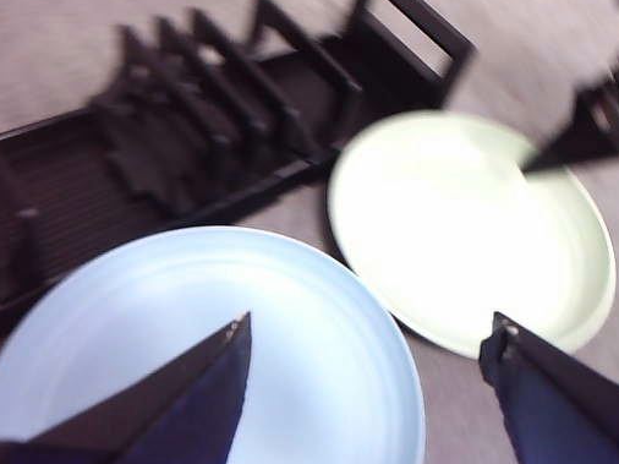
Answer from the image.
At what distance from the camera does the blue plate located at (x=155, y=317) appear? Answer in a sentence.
In camera coordinates, the blue plate located at (x=155, y=317) has a depth of 0.306 m.
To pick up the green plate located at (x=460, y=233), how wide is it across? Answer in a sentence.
The span of the green plate located at (x=460, y=233) from edge to edge is 0.206 m.
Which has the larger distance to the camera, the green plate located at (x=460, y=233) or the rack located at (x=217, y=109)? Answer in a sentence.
When the green plate located at (x=460, y=233) and the rack located at (x=217, y=109) are compared by camera distance, the farther is the green plate.
